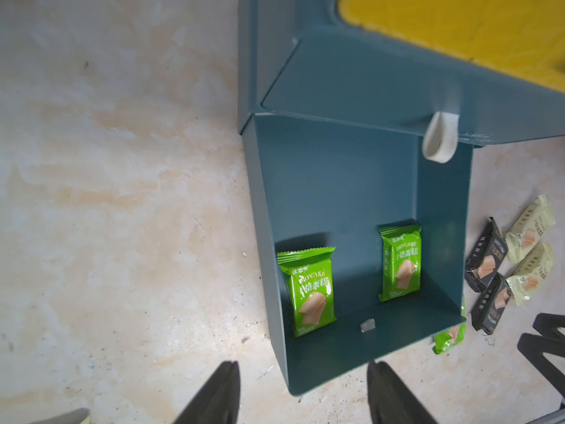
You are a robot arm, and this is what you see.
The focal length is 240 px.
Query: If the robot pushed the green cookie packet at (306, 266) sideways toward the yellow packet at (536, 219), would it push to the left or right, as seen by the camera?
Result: right
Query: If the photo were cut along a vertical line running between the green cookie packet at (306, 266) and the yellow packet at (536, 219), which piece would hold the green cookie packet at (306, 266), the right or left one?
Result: left
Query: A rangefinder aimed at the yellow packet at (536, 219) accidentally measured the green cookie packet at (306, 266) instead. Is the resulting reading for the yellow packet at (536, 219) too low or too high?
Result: too low
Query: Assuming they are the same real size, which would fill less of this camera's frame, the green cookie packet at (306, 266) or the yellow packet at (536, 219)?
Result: the yellow packet
